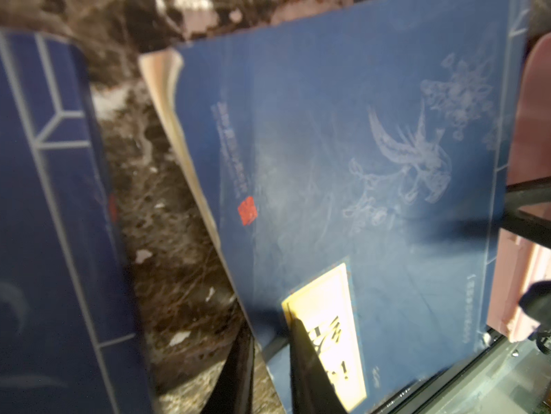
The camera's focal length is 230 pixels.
Give a pixel on the yellow label, and its distance along the optical axis in inches. Write 'missing' for anything that's not in the picture. Answer: (340, 311), 4.0 inches
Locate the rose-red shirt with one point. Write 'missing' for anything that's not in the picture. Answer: missing
